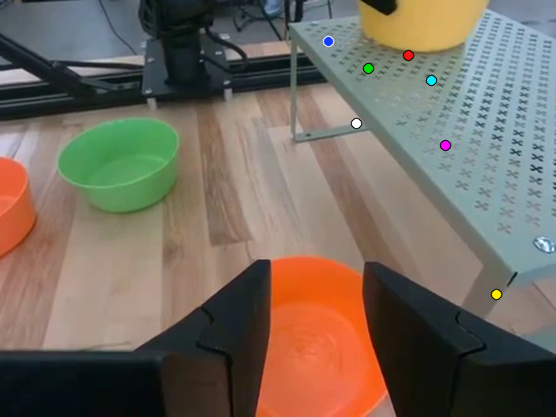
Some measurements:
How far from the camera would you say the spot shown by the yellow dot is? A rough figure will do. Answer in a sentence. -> The spot shown by the yellow dot lies at roughly 17 centimeters from the camera.
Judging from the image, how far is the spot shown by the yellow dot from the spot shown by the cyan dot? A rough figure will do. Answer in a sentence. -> The spot shown by the yellow dot and the spot shown by the cyan dot sit about 18 centimeters from each other.
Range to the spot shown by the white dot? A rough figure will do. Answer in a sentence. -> The depth of the spot shown by the white dot is 49 centimeters.
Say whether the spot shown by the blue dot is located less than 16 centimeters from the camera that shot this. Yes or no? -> No.
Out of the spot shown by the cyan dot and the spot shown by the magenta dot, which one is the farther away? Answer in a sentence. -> In terms of distance to the camera, between the spot shown by the cyan dot and the spot shown by the magenta dot the larger belongs to the spot shown by the cyan dot.
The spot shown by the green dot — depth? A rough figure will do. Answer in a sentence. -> From where the picture was taken, the spot shown by the green dot is about 30 centimeters away.
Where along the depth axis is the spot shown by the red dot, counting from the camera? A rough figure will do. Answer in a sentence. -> The z-distance from the camera to the spot shown by the red dot is 32 centimeters.
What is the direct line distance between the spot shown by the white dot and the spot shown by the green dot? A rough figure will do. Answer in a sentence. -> Between the spot shown by the white dot and the spot shown by the green dot, the distance is 20 centimeters.
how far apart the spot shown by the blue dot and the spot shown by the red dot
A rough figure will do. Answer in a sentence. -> Measured point to point, the spot shown by the blue dot and the spot shown by the red dot are 7 centimeters apart.
